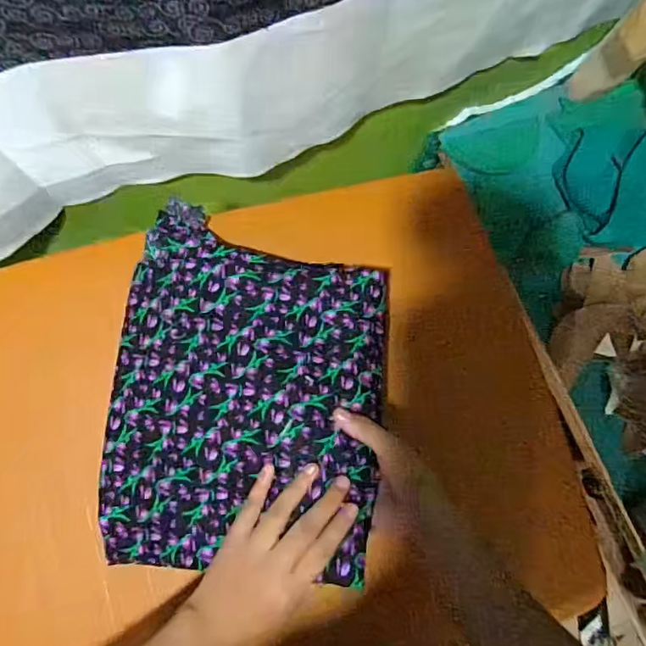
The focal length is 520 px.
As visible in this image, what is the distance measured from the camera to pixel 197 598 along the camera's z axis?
0.382 meters

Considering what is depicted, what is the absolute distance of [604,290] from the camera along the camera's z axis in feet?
2.041

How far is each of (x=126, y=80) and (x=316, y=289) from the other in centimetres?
23.6

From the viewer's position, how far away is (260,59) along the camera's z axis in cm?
44.2

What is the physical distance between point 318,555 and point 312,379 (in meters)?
0.132

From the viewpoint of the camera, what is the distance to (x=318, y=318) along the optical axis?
45.0 cm

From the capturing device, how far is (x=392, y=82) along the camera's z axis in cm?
60.2

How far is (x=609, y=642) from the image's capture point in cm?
113.2

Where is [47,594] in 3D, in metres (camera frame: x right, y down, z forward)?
(-0.365, 0.360, 0.692)

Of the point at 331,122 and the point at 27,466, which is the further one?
the point at 27,466

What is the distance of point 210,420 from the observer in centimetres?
42.6

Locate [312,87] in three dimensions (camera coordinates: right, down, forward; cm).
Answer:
(-1.1, -23.9, 53.0)

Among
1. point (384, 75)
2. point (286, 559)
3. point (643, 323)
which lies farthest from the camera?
point (643, 323)

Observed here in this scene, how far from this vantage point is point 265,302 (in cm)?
44.6

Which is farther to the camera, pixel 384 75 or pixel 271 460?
pixel 384 75

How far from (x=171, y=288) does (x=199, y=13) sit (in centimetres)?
21.2

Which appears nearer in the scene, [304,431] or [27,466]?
[304,431]

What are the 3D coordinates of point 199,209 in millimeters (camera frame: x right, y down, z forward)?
(-121, -111, 511)

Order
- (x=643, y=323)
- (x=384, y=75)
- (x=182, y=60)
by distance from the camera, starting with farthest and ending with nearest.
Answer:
(x=643, y=323)
(x=384, y=75)
(x=182, y=60)

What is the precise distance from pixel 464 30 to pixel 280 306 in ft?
1.205

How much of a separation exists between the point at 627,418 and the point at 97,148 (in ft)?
2.190

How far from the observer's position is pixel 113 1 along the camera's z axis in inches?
13.58

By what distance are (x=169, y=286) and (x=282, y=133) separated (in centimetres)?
22.5
